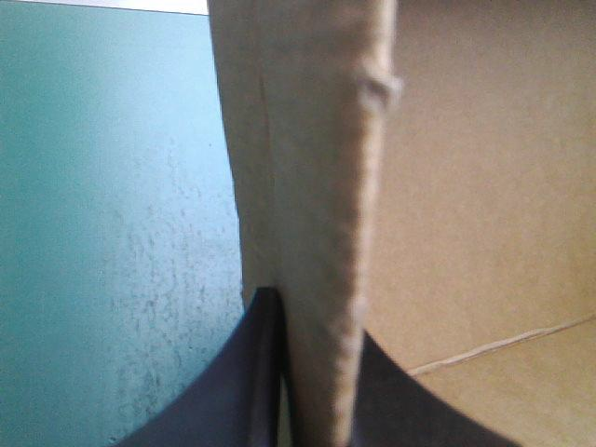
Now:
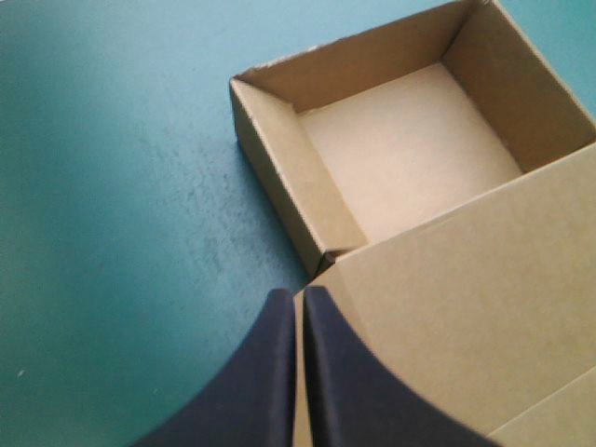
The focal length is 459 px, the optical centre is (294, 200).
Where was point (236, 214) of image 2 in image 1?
[198, 348]
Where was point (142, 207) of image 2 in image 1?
[80, 305]
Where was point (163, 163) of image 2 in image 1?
[128, 252]
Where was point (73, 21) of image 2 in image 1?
[82, 51]
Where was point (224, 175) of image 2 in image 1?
[200, 290]
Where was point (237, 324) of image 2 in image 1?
out of view
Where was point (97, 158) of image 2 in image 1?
[45, 223]
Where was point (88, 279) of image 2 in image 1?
out of view
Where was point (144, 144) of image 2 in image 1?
[113, 221]
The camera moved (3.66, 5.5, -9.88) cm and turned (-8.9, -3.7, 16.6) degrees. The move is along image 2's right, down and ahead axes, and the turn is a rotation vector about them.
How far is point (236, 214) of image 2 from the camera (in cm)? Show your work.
Match in image 1: (198, 348)
Lens distortion: small
With the camera's turn undone = (198, 348) rotated by (8.9, 3.7, -16.6) degrees = (265, 288)
Shift in y = 288 - 214 = 74 px
Pixels from centre = 288 - 200 = 88 px
Depth = (focal length · move down - pixels from centre · move ahead) / shift = (459 · 5.5 - 88 · (-9.88)) / 74 = (2524.5 - (-869.44)) / 74 = 3393.94 / 74 = 45.9 cm
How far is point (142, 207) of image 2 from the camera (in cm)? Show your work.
Match in image 1: (80, 305)
Lens distortion: small
With the camera's turn undone = (80, 305) rotated by (8.9, 3.7, -16.6) degrees = (147, 280)
Shift in y = 280 - 207 = 73 px
Pixels from centre = 280 - 200 = 80 px
Depth = (focal length · move down - pixels from centre · move ahead) / shift = (459 · 5.5 - 80 · (-9.88)) / 73 = (2524.5 - (-790.4)) / 73 = 3314.9 / 73 = 45.4 cm
